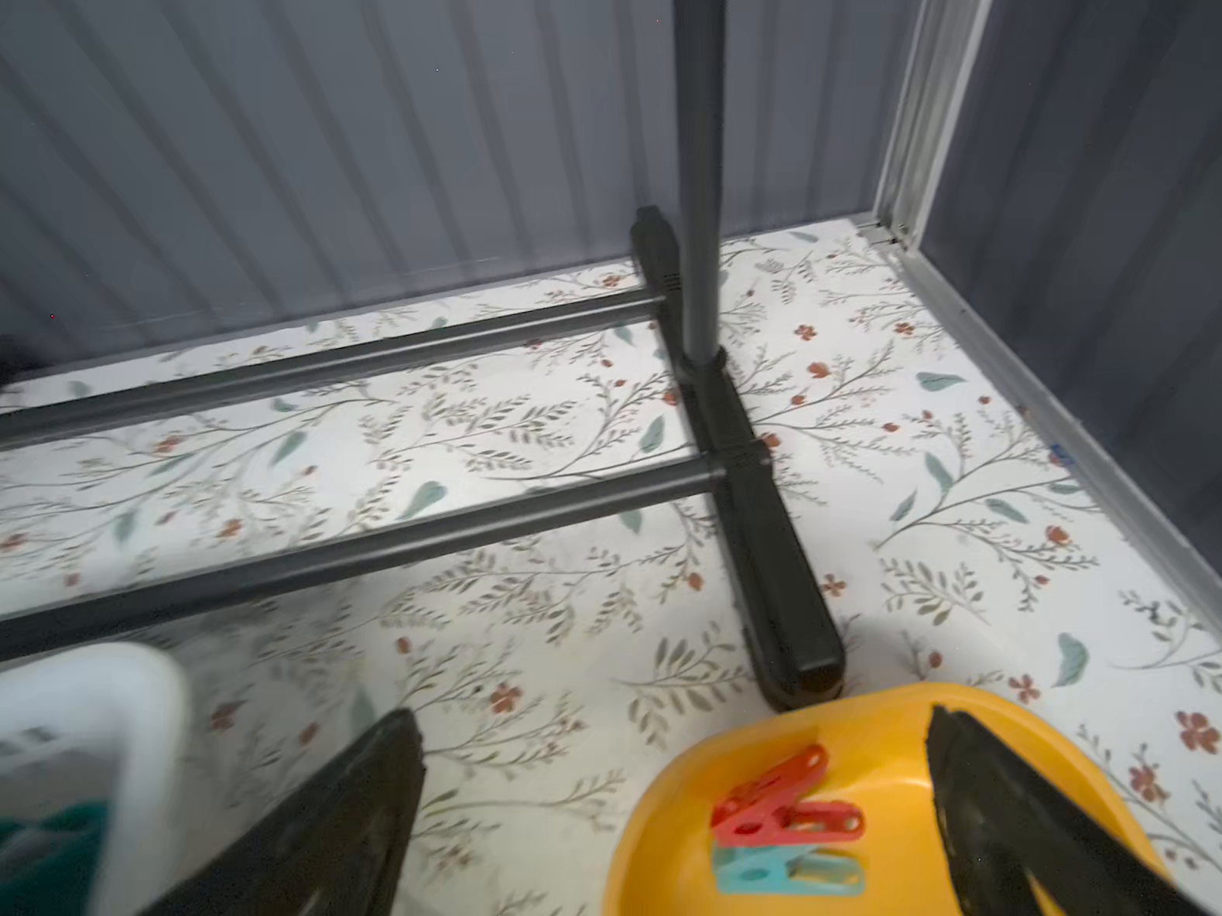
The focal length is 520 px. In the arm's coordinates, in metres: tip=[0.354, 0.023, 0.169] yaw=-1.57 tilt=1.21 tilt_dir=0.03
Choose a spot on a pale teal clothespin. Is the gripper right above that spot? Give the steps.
Pale teal clothespin: pixel (775, 867)
Where the gripper would land: (705, 854)
Error right in the image ≈ 0.027 m
Error up in the image ≈ -0.002 m
Image right, in the arm's axes = (cos(yaw), sin(yaw)) = (cos(-1.57), sin(-1.57)) = (0.001, -1.000)
Image up, in the arm's axes = (-sin(yaw), cos(yaw)) = (1.000, 0.001)
Move = error right × image right + error up × image up = 0.027 × (0.001, -1.000) + (-0.002) × (1.000, 0.001) = (-0.002, -0.027) m
Goal = tip + move = (0.354, 0.023) + (-0.002, -0.027) = (0.352, -0.004) m
Distance to move = √((-0.002)² + (-0.027)²) = 0.027 m
Lined up (within 0.02 m)? 0.027 ≥ 0.02, so no
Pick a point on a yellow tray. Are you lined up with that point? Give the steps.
Yellow tray: pixel (872, 726)
Where the gripper would land: (705, 854)
Error right in the image ≈ 0.064 m
Error up in the image ≈ 0.033 m
Image right, in the arm's axes = (cos(yaw), sin(yaw)) = (cos(-1.57), sin(-1.57)) = (0.001, -1.000)
Image up, in the arm's axes = (-sin(yaw), cos(yaw)) = (1.000, 0.001)
Move = error right × image right + error up × image up = 0.064 × (0.001, -1.000) + 0.033 × (1.000, 0.001) = (0.033, -0.064) m
Goal = tip + move = (0.354, 0.023) + (0.033, -0.064) = (0.387, -0.041) m
Distance to move = √(0.033² + (-0.064)²) = 0.072 m
Lined up (within 0.02 m)? 0.072 ≥ 0.02, so no
